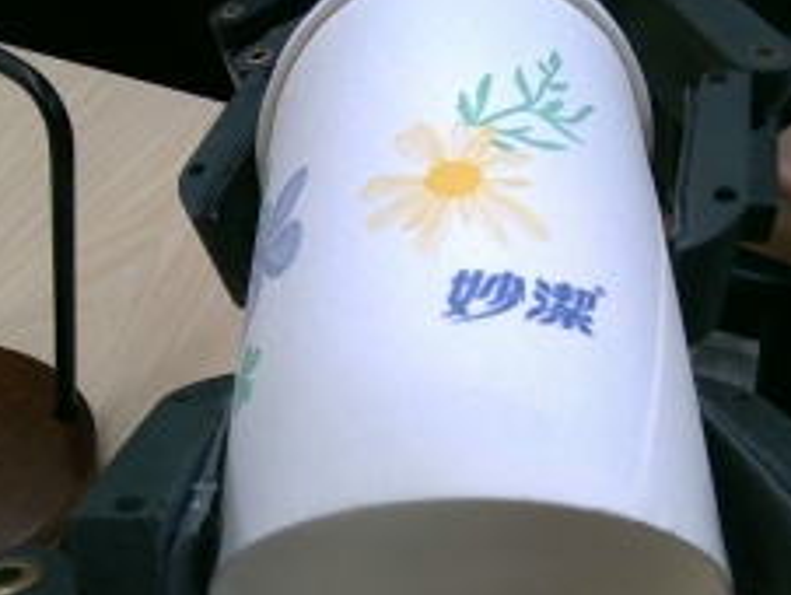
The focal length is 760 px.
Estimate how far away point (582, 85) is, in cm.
8.8
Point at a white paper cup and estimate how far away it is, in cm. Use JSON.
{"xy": [470, 565], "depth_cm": 6.5}
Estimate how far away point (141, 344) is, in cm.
31.9
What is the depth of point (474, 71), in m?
0.084
